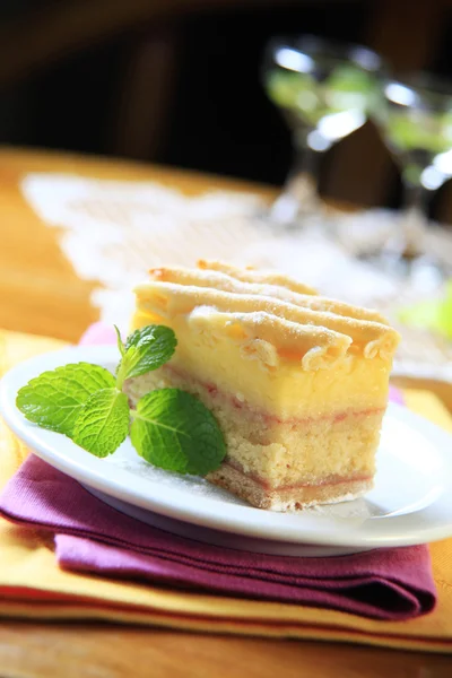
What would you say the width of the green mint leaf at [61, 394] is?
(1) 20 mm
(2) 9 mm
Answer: (1)
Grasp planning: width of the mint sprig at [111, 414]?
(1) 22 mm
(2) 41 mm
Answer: (2)
